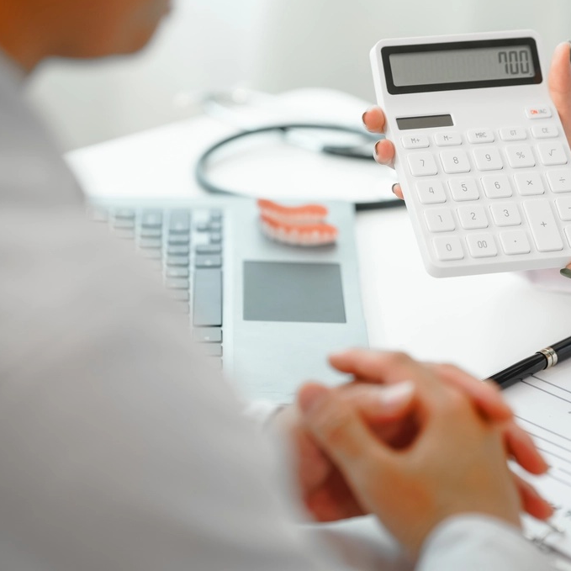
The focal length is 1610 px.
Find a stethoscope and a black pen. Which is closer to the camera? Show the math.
Stethoscope: pixel (327, 147), depth ≈ 131.4 cm
Black pen: pixel (552, 354), depth ≈ 95.9 cm
Depths: 95.9 < 131.4
Closer to the camera: black pen
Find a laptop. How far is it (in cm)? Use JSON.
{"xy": [250, 288], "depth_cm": 104.2}
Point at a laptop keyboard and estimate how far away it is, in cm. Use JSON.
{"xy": [180, 259], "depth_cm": 106.6}
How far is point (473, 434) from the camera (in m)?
0.765
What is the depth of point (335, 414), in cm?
76.4
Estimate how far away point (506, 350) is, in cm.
99.6
